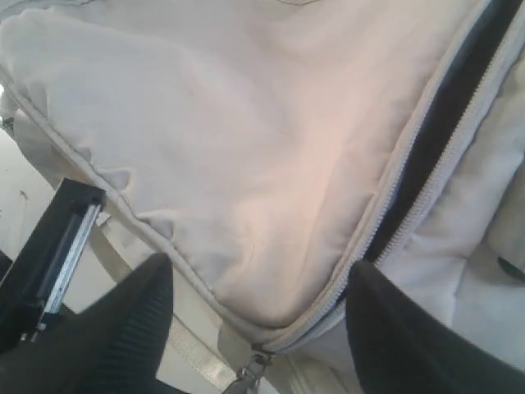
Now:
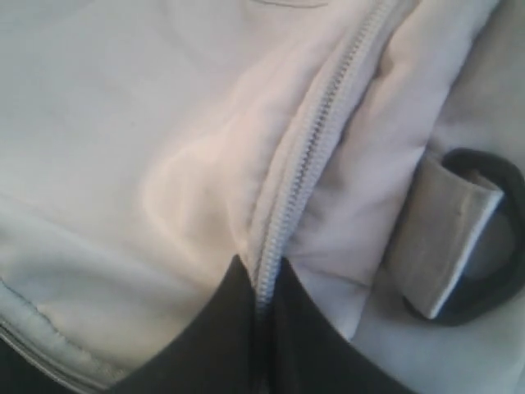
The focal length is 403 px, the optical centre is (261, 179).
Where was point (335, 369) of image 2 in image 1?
on the gripper
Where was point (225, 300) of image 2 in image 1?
on the gripper
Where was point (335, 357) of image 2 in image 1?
on the gripper
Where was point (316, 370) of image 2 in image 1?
on the gripper
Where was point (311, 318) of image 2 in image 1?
on the gripper
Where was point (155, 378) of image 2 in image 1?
on the gripper
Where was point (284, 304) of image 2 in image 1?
on the gripper
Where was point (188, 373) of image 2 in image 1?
on the gripper
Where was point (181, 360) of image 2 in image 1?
on the gripper
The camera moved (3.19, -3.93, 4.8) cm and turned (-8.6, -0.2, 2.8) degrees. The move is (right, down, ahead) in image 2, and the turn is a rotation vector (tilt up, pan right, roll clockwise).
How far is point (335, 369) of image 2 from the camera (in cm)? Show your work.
Same point in image 1: it moves with the camera, so can't triangulate
Depth: about 6.7 cm
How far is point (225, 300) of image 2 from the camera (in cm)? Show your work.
Same point in image 1: it moves with the camera, so can't triangulate
Depth: about 8.9 cm
